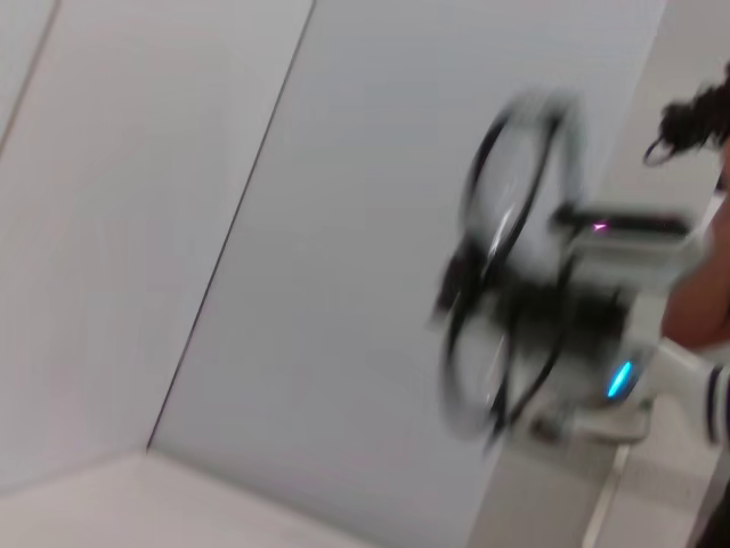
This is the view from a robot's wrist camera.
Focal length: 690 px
- Say which is more distant from the camera: the point at (98, 499) or the point at (530, 515).
- the point at (530, 515)
- Roughly how far is the point at (528, 88) from the point at (61, 111) in the actual scene, in millimeters?
- 500 mm
- I want the one farther from the camera, the point at (61, 111) or the point at (528, 88).
- the point at (528, 88)
